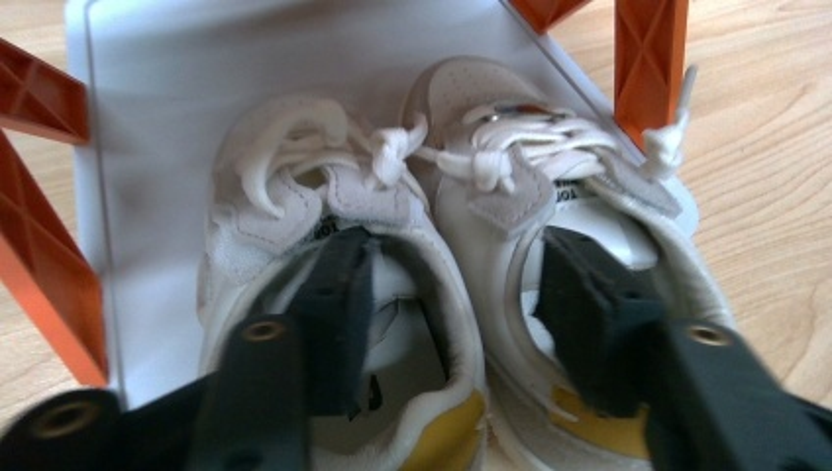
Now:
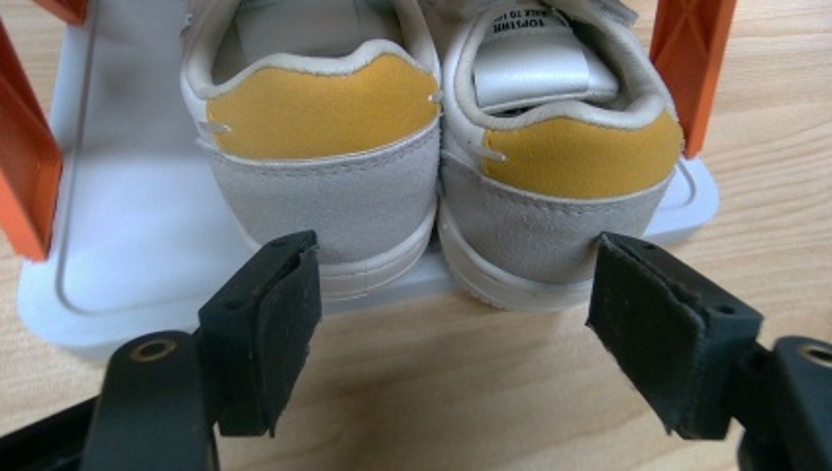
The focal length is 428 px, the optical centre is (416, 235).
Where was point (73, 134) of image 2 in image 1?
[104, 256]
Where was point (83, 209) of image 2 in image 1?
[128, 327]
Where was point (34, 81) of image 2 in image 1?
[52, 205]
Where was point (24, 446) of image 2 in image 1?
on the gripper
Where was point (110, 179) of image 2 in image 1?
[146, 293]
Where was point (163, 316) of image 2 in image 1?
hidden
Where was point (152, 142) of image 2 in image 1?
[176, 249]
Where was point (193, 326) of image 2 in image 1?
hidden
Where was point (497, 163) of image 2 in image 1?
moved
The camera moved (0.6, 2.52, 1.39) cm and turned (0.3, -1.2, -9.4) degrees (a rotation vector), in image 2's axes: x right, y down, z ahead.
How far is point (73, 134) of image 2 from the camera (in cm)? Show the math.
Match in image 1: (104, 256)
Lens distortion: small
With the camera's turn undone = (104, 256) rotated by (-0.3, 1.2, 9.4) degrees = (118, 208)
Disparity in y = 208 - 134 = 74 px
Pixels from centre = 208 - 235 = -27 px
Depth = (focal length * move down - pixels from centre * move ahead) / disparity = (428 * 2.52 - (-27) * 1.39) / 74 = (1078.56 - (-37.53)) / 74 = 1116.09 / 74 = 15.1 cm
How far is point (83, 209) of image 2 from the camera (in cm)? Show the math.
Match in image 1: (128, 327)
Lens distortion: small
With the camera's turn undone = (128, 327) rotated by (-0.3, 1.2, 9.4) degrees = (129, 281)
Disparity in y = 281 - 209 = 72 px
Pixels from centre = 281 - 235 = 46 px
Depth = (focal length * move down - pixels from centre * move ahead) / disparity = (428 * 2.52 - 46 * 1.39) / 72 = (1078.56 - 63.94) / 72 = 1014.62 / 72 = 14.1 cm
